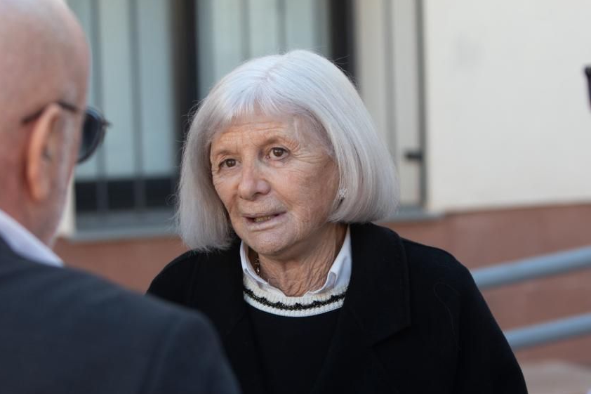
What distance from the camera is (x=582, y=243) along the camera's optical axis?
277 inches

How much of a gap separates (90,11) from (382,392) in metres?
4.65

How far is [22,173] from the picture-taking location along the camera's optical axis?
4.91ft

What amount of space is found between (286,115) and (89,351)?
1.62 metres

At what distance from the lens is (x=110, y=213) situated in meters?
6.89

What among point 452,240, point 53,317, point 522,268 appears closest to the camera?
point 53,317

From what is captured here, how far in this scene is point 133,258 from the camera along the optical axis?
258 inches

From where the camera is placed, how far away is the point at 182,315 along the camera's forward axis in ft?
4.66

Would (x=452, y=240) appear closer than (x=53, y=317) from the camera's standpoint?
No

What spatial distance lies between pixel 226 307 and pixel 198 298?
80 millimetres

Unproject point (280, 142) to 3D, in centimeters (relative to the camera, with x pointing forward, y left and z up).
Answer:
(295, 4, 13)

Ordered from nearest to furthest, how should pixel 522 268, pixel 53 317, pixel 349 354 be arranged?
pixel 53 317, pixel 349 354, pixel 522 268

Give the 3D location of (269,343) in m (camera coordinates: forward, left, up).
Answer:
(2.80, 0.06, -0.33)

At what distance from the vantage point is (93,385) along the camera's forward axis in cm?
135

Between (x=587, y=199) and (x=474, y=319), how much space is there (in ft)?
14.6

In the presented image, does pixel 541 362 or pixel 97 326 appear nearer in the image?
pixel 97 326

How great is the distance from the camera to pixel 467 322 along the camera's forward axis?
2.79m

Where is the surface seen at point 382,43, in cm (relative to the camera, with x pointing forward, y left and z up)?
(709, -49, 86)

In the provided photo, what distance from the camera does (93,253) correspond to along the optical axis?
651 centimetres

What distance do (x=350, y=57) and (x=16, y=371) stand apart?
5894mm

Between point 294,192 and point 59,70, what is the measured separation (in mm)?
1427

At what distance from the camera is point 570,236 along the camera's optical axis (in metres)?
7.03

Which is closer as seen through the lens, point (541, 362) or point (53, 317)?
point (53, 317)
